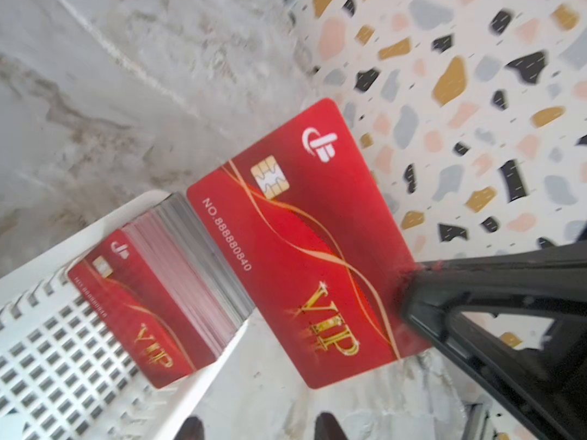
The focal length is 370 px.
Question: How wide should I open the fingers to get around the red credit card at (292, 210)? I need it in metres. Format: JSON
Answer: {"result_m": 0.052}

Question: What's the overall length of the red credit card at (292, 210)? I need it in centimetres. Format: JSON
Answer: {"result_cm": 8.3}

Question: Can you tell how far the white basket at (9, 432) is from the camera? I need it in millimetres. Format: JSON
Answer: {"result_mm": 172}

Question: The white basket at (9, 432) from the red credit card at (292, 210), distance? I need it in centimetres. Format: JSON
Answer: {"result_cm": 16.9}

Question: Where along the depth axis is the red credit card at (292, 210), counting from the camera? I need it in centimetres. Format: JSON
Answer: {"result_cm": 11.3}

